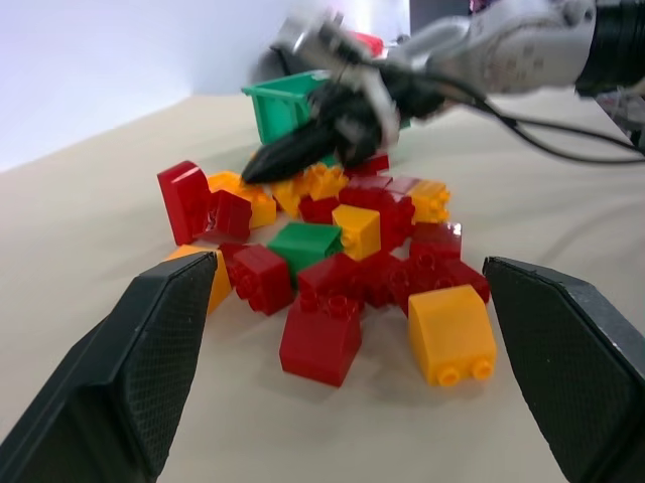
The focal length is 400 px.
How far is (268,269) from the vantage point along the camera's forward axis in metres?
0.227

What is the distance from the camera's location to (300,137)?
291 millimetres

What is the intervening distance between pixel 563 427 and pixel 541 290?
0.025 m

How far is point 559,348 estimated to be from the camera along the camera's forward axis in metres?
0.071

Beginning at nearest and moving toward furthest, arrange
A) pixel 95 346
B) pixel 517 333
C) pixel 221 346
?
1. pixel 95 346
2. pixel 517 333
3. pixel 221 346

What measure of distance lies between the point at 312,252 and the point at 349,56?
0.431 ft

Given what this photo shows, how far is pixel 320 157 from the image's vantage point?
296mm

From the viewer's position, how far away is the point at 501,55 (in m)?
0.260

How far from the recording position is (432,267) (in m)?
0.208

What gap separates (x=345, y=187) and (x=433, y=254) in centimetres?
9.6

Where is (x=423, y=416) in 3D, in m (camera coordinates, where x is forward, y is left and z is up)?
(0.170, -0.044, -0.075)

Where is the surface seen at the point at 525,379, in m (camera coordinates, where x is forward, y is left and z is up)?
(0.082, -0.042, -0.029)

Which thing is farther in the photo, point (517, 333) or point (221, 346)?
point (221, 346)

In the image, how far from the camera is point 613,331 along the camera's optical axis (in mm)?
63

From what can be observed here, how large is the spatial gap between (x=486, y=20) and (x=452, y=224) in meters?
0.140

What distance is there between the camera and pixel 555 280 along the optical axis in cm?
7.7

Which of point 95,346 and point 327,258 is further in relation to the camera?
point 327,258

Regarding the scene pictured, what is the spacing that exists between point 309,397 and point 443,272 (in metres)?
0.093

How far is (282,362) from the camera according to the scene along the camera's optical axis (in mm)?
194

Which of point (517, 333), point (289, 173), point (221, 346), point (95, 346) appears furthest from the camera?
point (289, 173)

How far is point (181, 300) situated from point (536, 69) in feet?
0.939

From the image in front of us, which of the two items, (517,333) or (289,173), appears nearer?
(517,333)

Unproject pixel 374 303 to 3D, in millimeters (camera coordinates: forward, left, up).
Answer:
(222, -29, -34)
